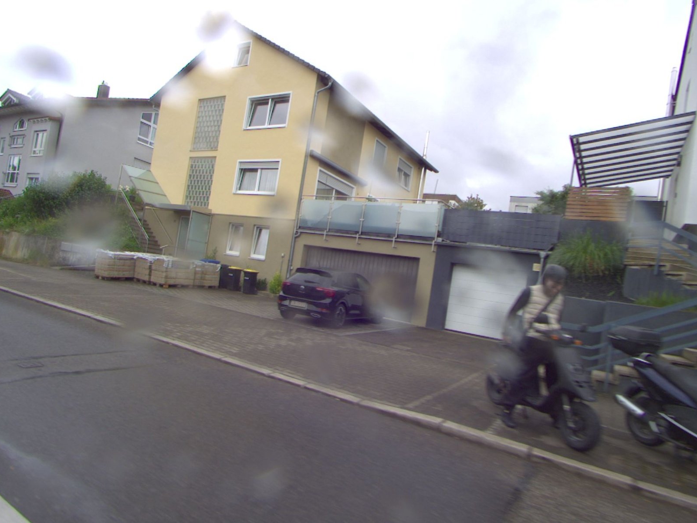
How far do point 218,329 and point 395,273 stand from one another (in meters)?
7.72

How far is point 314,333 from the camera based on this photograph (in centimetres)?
991

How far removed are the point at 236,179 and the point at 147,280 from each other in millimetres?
6094

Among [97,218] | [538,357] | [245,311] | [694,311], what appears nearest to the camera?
[538,357]

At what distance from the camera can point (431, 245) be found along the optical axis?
46.3ft

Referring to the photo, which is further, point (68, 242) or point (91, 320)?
point (68, 242)

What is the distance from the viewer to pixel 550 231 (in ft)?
40.9

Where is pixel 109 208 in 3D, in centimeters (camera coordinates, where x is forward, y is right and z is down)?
(2082, -1146, -241)

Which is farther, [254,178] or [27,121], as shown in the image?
[27,121]

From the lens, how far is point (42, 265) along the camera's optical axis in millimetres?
17500

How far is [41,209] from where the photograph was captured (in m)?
20.2

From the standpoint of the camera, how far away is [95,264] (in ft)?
60.9

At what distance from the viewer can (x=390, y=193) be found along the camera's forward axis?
936 inches

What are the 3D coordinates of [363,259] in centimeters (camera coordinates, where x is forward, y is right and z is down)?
(1579, 53, -8)

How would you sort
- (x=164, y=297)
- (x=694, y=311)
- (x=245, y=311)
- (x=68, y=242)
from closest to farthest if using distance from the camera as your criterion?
(x=694, y=311), (x=245, y=311), (x=164, y=297), (x=68, y=242)

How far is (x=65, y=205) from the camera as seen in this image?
20253mm

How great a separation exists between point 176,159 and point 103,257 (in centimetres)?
794

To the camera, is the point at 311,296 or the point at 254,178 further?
the point at 254,178

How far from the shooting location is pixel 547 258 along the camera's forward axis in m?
12.2

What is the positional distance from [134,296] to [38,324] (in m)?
5.17

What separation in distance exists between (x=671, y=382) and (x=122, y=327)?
8.09 m

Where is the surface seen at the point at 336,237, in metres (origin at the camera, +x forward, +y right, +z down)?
(16.19, -0.45, -0.86)

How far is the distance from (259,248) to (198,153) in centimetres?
600
